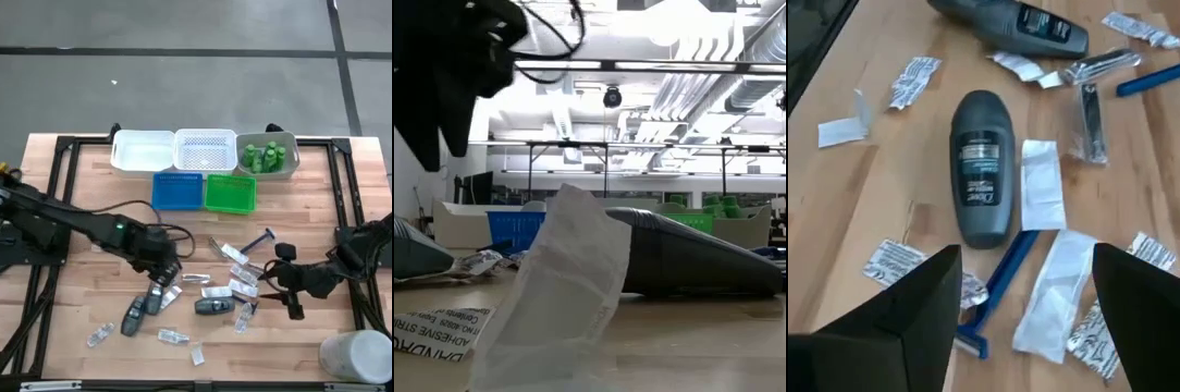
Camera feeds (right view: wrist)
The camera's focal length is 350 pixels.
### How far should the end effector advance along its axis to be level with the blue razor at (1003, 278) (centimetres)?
about 8.5 centimetres

